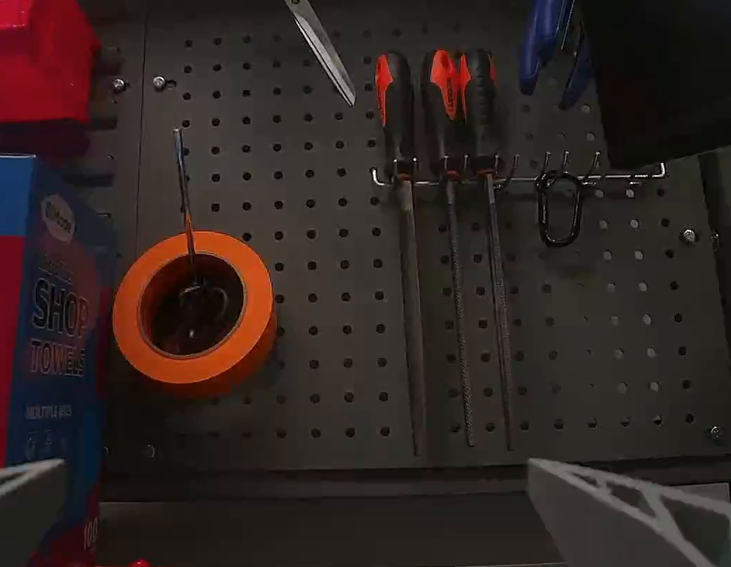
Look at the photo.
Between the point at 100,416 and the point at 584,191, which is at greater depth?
That's the point at 584,191.
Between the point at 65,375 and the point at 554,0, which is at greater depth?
That's the point at 554,0.
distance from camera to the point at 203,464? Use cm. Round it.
Around 49 centimeters.
